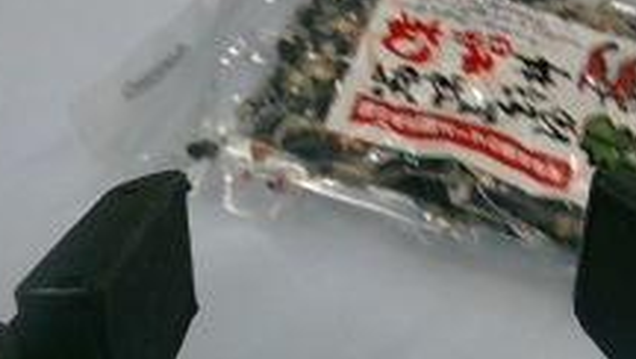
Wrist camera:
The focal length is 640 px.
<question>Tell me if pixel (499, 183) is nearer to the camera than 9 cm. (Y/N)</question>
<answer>N.</answer>
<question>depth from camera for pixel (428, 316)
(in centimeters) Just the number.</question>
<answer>19.4</answer>
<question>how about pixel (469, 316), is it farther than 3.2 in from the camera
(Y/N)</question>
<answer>Y.</answer>
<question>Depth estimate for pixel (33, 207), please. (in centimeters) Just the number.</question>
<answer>20.6</answer>
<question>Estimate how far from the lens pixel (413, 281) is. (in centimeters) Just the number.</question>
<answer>20.2</answer>
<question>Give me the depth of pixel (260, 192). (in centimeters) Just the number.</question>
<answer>20.7</answer>
